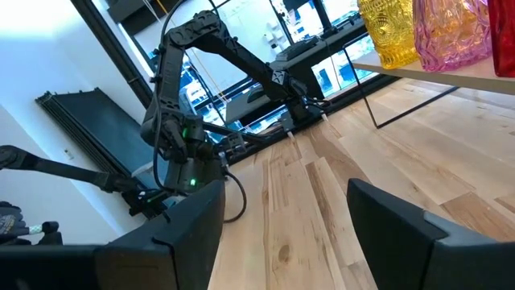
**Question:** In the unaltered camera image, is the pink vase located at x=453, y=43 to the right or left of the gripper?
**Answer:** Right

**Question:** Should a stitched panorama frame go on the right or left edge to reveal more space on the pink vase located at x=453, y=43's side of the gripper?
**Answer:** Right

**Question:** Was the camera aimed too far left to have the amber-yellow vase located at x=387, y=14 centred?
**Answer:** Yes

